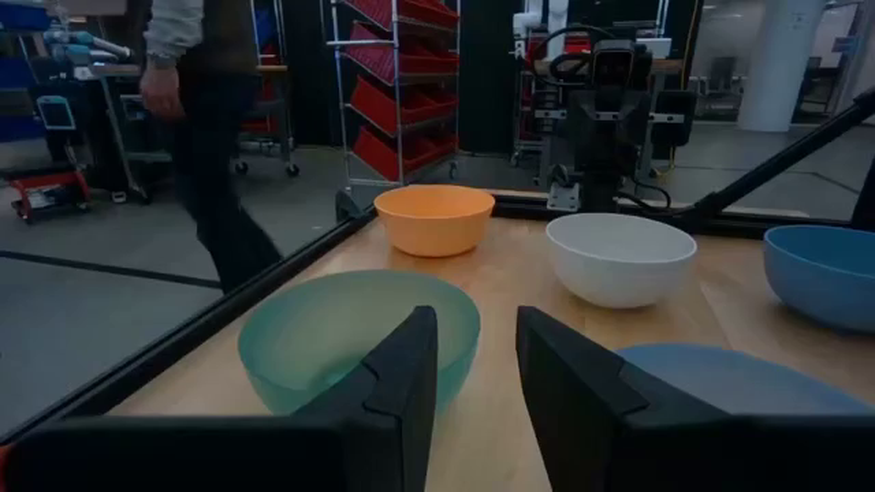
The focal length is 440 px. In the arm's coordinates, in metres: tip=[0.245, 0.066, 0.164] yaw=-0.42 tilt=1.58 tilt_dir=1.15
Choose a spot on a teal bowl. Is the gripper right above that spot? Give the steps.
Teal bowl: at (311, 332)
Where the gripper would land: below the picture
Gap right in the picture: about -0.124 m
Gap up in the picture: about 0.243 m
Picture right, in the arm's axes = (cos(yaw), sin(yaw)) = (cos(-0.42), sin(-0.42)) = (0.913, -0.408)
Picture up, in the arm's axes = (-sin(yaw), cos(yaw)) = (0.408, 0.913)
Move = gap right * picture right + gap up * picture up = -0.124 * (0.913, -0.408) + 0.243 * (0.408, 0.913) = (-0.014, 0.272) m
New position = tip + move = (0.245, 0.066) + (-0.014, 0.272) = (0.231, 0.338) m
Distance to move = sqrt((-0.014)^2 + 0.272^2) = 0.272 m
Lined up (within 0.02 m)? 0.272 >= 0.02, so no
